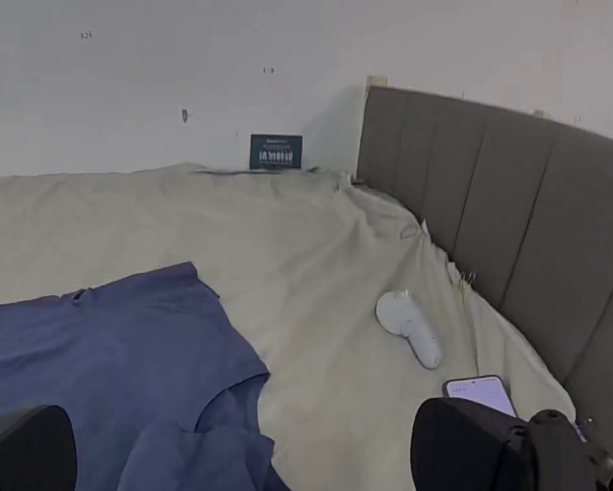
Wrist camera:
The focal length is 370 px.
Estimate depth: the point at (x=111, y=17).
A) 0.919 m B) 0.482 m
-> A
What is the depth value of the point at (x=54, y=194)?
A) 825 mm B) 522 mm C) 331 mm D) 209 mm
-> A
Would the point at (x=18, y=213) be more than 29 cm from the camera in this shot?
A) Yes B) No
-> A
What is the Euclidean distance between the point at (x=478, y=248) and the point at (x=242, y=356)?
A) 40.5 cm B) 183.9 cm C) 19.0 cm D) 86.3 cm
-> A
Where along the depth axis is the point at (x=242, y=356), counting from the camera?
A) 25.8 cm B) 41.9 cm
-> B
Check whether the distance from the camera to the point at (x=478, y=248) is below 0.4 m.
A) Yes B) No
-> B
